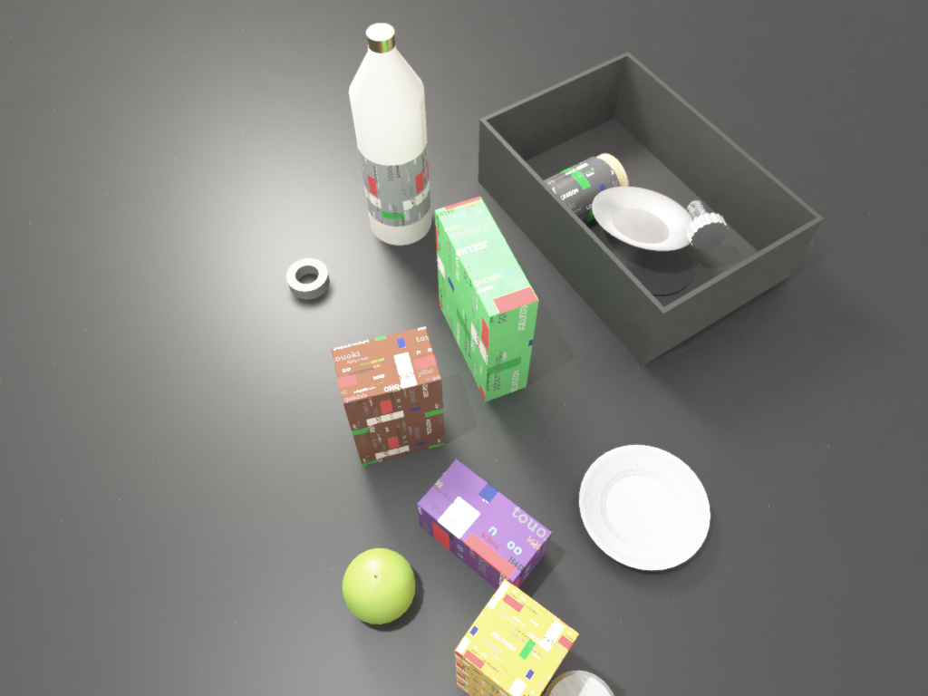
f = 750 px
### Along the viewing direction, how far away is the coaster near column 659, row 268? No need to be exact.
1.03 meters.

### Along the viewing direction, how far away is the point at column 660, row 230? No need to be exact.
1.00 meters.

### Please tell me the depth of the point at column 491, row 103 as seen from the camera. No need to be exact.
1.21 meters.

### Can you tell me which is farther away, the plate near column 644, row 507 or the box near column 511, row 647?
The plate.

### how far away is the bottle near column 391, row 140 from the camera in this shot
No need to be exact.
0.90 meters.

